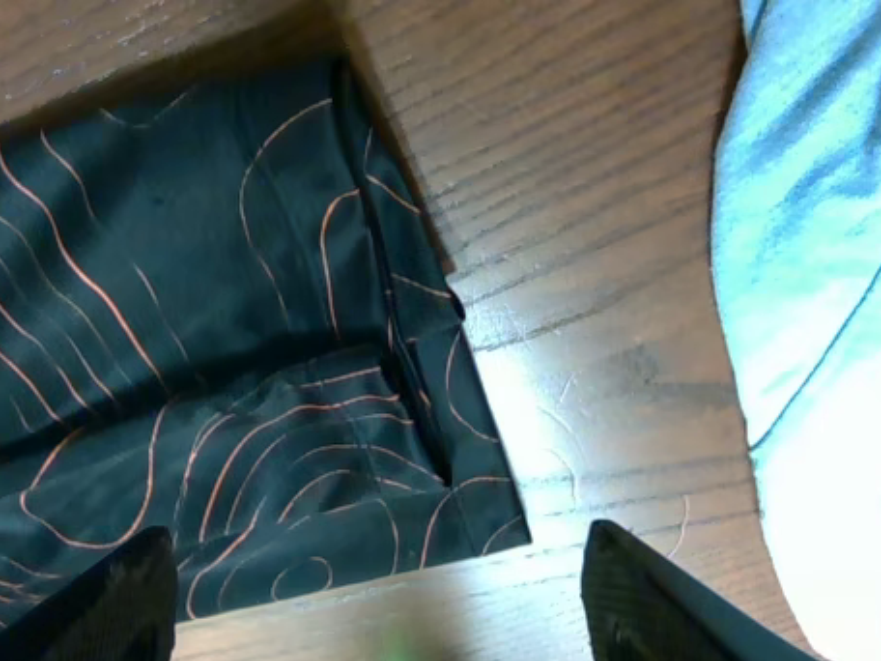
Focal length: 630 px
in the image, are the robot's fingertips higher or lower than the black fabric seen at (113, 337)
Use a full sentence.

The robot's fingertips are lower in the image.

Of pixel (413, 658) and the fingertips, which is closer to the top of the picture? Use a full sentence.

The fingertips are closer to the top edge than pixel (413, 658).

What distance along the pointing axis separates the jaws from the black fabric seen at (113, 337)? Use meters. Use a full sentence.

Along where the gripper points, the separation between its tips and the black fabric seen at (113, 337) is 0.088 metres.

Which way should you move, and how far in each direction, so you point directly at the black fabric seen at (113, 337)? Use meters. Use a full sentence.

Getting the TCP in line with the black fabric seen at (113, 337) takes 0.074 metres to the left and 0.001 metres up.

